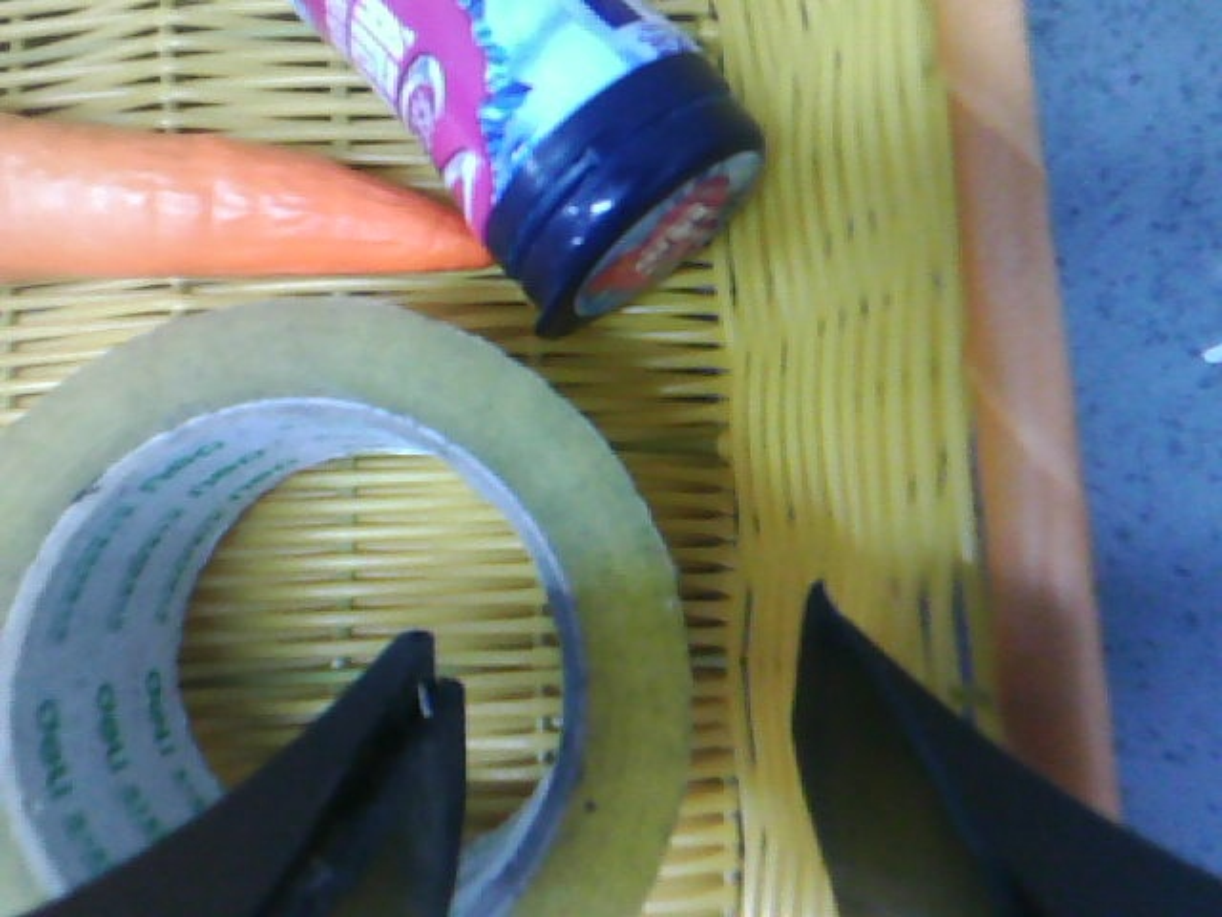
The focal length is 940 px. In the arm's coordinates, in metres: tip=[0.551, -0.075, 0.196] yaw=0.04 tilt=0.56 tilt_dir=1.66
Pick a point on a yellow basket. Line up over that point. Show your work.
Yellow basket: pixel (778, 400)
Where the gripper would land: (631, 688)
Gap right in the picture ≈ 0.026 m
Gap up in the picture ≈ 0.047 m
Picture right, in the arm's axes = (cos(yaw), sin(yaw)) = (cos(0.04), sin(0.04)) = (0.999, 0.040)
Picture up, in the arm's axes = (-sin(yaw), cos(yaw)) = (-0.040, 0.999)
Move = gap right × picture right + gap up × picture up = 0.026 × (0.999, 0.040) + 0.047 × (-0.040, 0.999) = (0.024, 0.048) m
Target = tip + move = (0.551, -0.075) + (0.024, 0.048) = (0.575, -0.027) m
Distance to move = √(0.024² + 0.048²) = 0.054 m
Lined up before the move (within 0.02 m)? 0.054 ≥ 0.02, so no
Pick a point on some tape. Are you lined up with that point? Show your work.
Tape: pixel (128, 469)
Where the gripper would land: (631, 688)
Gap right in the picture ≈ -0.072 m
Gap up in the picture ≈ 0.033 m
Picture right, in the arm's axes = (cos(yaw), sin(yaw)) = (cos(0.04), sin(0.04)) = (0.999, 0.040)
Picture up, in the arm's axes = (-sin(yaw), cos(yaw)) = (-0.040, 0.999)
Move = gap right × picture right + gap up × picture up = -0.072 × (0.999, 0.040) + 0.033 × (-0.040, 0.999) = (-0.073, 0.030) m
Target = tip + move = (0.551, -0.075) + (-0.073, 0.030) = (0.478, -0.045) m
Distance to move = √((-0.073)² + 0.030²) = 0.079 m
Lined up (within 0.02 m)? 0.079 ≥ 0.02, so no
